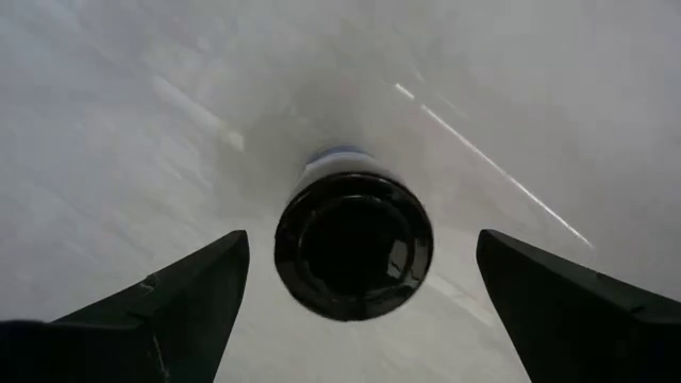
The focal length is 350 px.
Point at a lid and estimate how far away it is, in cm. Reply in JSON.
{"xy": [353, 245], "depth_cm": 9.4}
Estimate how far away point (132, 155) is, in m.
0.19
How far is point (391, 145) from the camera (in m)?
0.20
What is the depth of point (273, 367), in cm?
22.5
